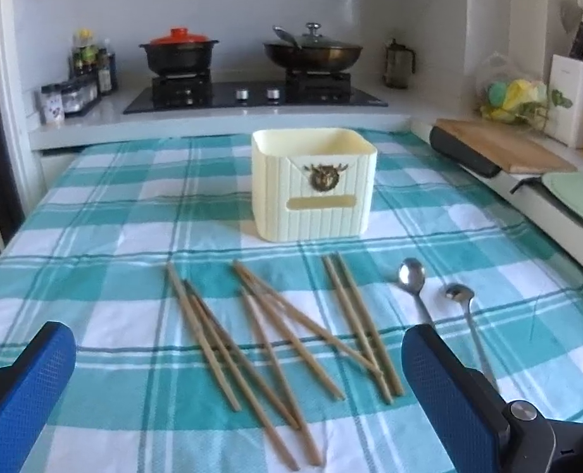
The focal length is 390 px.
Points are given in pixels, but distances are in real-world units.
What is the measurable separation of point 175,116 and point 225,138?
138mm

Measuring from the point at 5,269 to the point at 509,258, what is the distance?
0.72 metres

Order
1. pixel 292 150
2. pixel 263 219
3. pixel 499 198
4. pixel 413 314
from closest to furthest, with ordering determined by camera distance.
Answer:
pixel 413 314
pixel 263 219
pixel 292 150
pixel 499 198

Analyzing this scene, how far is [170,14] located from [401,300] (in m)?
1.32

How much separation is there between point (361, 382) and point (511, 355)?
0.17 meters

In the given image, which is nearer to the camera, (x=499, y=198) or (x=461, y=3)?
(x=499, y=198)

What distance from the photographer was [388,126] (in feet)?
3.30

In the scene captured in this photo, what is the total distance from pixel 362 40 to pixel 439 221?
1.11 meters

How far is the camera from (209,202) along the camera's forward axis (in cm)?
63.3

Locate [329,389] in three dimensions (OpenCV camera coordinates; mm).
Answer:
(36, 135, 328)

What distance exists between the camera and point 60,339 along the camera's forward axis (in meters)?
0.09

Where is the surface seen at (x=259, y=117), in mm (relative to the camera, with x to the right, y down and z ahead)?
(-74, -293, 934)

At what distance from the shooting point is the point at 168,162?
2.587ft

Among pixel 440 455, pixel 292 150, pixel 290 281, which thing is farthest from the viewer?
pixel 292 150

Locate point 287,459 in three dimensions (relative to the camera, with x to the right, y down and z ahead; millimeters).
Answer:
(2, 171, 266)

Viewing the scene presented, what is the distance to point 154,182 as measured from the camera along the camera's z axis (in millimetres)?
693

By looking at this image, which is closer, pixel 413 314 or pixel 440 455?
pixel 440 455

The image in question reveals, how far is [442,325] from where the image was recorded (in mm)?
406

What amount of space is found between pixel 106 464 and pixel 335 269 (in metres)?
0.34

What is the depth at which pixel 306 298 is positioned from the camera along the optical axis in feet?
1.44

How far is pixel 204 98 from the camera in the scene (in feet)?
3.54

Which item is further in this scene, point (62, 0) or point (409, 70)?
point (409, 70)

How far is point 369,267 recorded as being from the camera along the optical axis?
0.50 metres
